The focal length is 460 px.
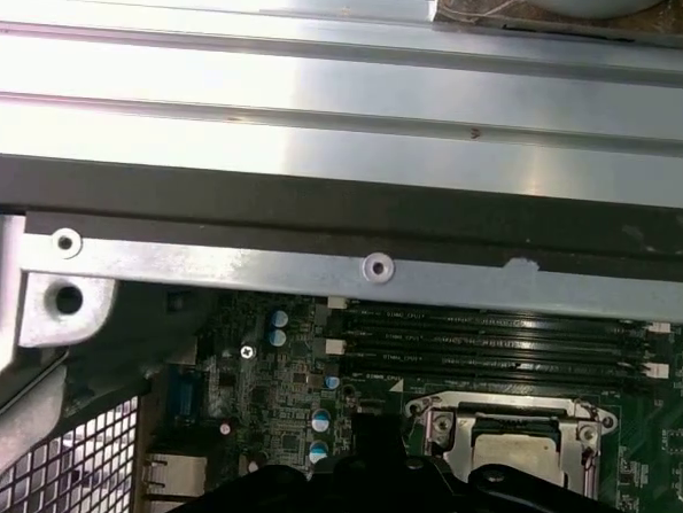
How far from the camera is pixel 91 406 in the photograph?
0.144 meters

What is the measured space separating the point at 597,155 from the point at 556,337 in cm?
10.9

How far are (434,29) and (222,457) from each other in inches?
9.81

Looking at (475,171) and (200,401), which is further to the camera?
(475,171)

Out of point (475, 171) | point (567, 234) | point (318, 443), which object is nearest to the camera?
point (567, 234)

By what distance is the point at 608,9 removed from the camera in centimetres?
23.9

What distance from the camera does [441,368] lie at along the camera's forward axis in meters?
0.217

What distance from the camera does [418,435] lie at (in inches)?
8.47

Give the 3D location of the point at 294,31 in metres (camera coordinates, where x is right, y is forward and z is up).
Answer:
(-0.026, 0.252, 0.124)

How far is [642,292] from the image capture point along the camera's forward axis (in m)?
0.072

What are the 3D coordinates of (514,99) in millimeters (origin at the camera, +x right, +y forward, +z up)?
(97, 252, 88)

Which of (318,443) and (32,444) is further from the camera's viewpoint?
(318,443)

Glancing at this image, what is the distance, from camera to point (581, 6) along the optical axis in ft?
0.779

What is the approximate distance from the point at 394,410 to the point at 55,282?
17.3 centimetres

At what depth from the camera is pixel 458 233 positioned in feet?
0.234

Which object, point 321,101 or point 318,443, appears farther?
point 321,101

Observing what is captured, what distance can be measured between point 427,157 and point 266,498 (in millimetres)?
196

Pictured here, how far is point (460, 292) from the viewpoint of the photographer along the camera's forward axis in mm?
72

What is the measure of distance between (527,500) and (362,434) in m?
0.050

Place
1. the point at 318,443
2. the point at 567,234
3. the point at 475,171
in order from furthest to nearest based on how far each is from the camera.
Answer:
the point at 475,171, the point at 318,443, the point at 567,234

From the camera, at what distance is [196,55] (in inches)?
9.84

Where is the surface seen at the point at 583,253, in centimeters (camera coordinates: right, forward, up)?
(3.9, 7.2, 0.1)

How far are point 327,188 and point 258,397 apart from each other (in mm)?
169
